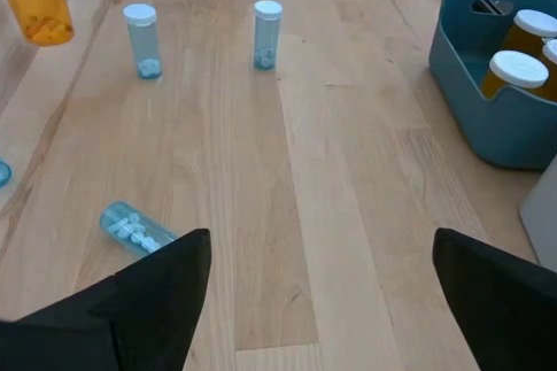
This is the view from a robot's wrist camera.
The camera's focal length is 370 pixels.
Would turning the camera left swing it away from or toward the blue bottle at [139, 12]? Toward
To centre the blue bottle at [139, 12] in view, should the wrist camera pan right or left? Left
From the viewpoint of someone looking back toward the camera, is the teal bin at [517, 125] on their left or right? Left
